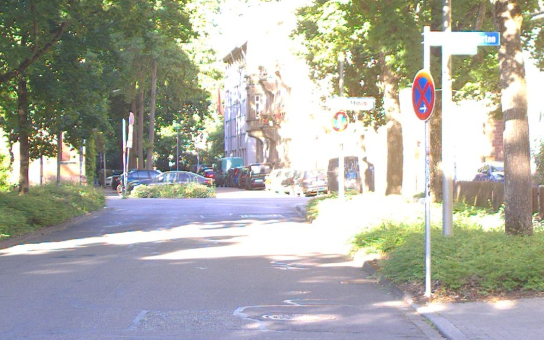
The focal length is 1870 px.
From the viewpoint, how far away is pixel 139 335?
56.8ft

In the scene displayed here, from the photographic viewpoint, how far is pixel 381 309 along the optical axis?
2091 cm

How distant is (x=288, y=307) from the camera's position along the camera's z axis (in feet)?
69.2

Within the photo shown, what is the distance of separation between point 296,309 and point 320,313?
45cm

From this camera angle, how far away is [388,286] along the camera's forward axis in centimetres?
2500

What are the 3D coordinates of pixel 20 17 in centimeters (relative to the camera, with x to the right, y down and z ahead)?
(-721, -436, 5368)

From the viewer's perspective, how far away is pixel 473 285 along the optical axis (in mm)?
21965

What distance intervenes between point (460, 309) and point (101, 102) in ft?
116

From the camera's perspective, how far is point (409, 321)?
63.0 feet

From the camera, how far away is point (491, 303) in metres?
21.1

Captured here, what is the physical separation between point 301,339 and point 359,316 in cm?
291

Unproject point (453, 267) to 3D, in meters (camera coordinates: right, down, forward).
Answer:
(2.17, 1.16, 22.37)

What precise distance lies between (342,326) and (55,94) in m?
38.9

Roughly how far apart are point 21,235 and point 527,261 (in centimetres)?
2013

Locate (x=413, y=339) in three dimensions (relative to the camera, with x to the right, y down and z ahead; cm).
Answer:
(131, 157, 1731)

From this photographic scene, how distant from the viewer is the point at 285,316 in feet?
65.1

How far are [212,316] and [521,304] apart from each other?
3.69 meters

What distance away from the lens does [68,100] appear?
5661cm
